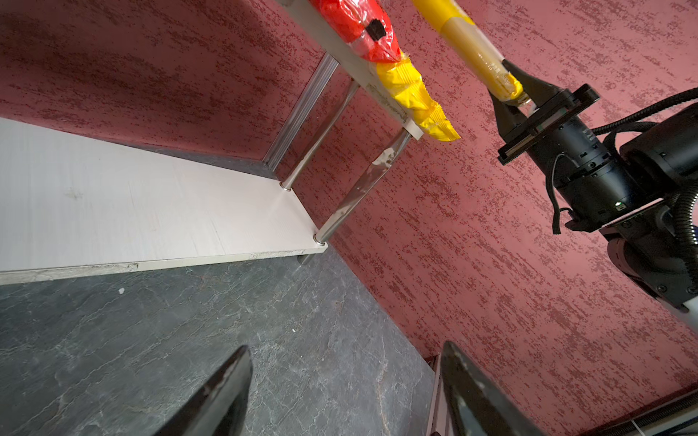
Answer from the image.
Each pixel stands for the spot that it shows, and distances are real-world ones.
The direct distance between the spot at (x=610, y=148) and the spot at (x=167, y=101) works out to 27.2 inches.
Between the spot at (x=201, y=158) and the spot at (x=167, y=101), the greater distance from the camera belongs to the spot at (x=201, y=158).
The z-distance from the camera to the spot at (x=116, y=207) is 11.2 inches.
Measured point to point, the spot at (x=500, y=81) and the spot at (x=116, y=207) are 18.5 inches apart.
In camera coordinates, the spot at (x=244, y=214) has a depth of 16.7 inches.
